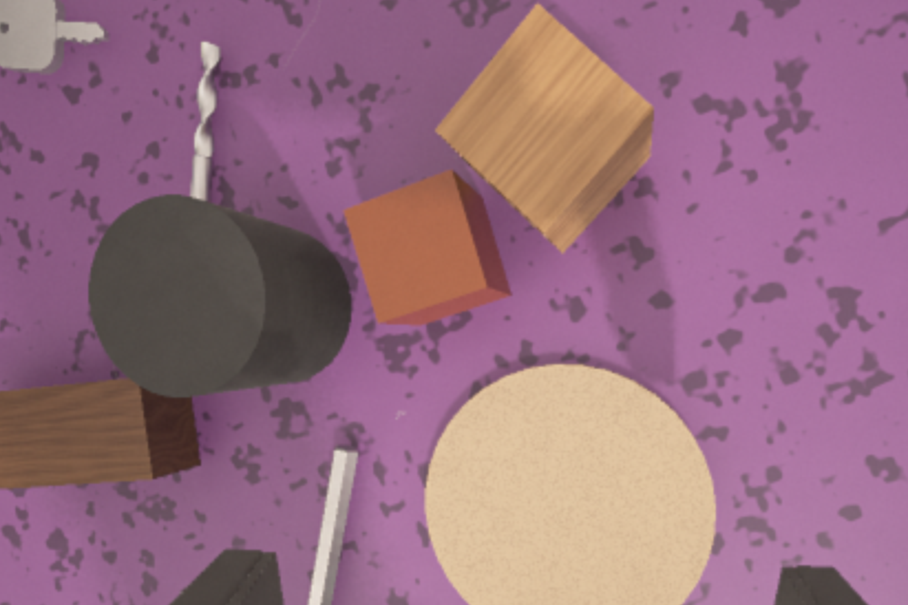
Query: For the next grasp on the cylinder, shift left or shift right?
[1] left
[2] right
Result: 1
Query: From the fingertips, how far forward (along the gripper axis) is the cylinder?
[1] 0.08 metres
[2] 0.05 metres
Result: 2
Query: Does the end effector need a leftward or rightward shift to align with the cube at [427, 250]?
[1] right
[2] left
Result: 2
Query: Do we move right or left to line up with the coaster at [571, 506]?
[1] right
[2] left
Result: 1
Query: Gripper needs to face the cube at [551, 129]. What's the shift across and up/down?
[1] right: 0.00 metres and up: 0.09 metres
[2] right: 0.00 metres and down: 0.09 metres
Result: 1
Query: Which way, and how far, should the hand shift sideways to be centered on the block at [69, 436]?
[1] right: 0.15 metres
[2] left: 0.15 metres
Result: 2
Query: To point my fingers straight at the drill bit at [204, 129], up or down in my image?
[1] up
[2] down
Result: 1
